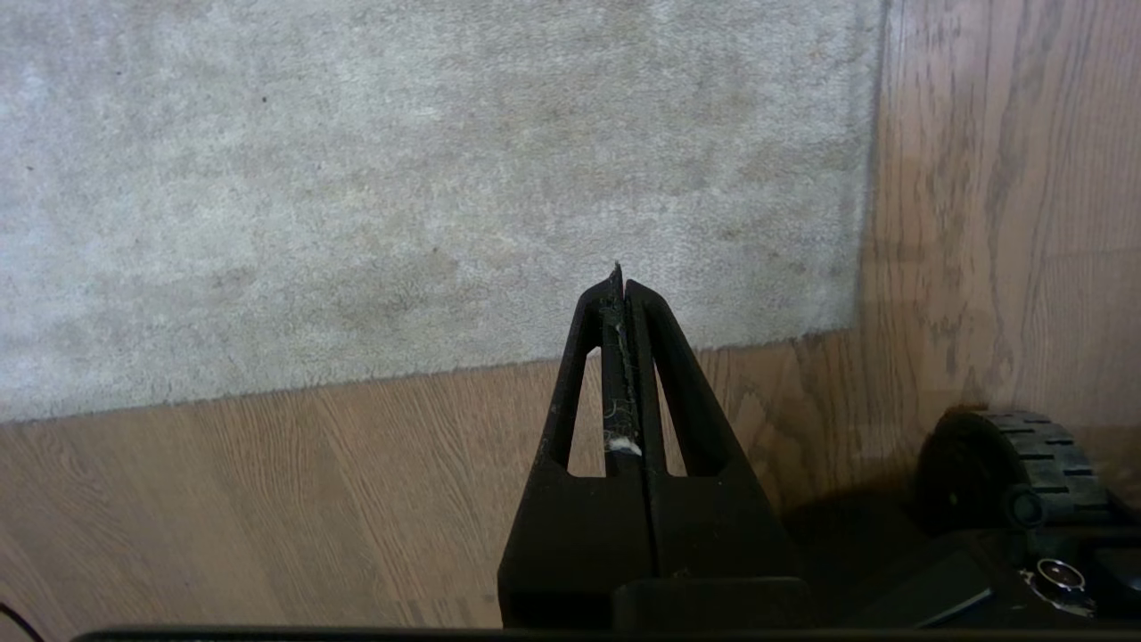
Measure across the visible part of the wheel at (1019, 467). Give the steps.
True span ≈ 13.5 cm
Opposite edges: (916, 473), (1089, 463)
Span in the image = √((1089 − 916)² + (473 − 463)²) = 173 px
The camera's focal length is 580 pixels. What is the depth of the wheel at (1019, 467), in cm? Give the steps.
Depth = focal length × true span / span in the image = 580 × 13.5 / 173 = 45.3 cm
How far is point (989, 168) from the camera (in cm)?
43.2
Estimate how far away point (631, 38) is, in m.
0.396
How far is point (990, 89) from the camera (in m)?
0.408
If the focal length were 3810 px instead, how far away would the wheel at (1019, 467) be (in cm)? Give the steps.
Depth = focal length × true span / span in the image = 3810 × 13.5 / 173 = 297.3 cm
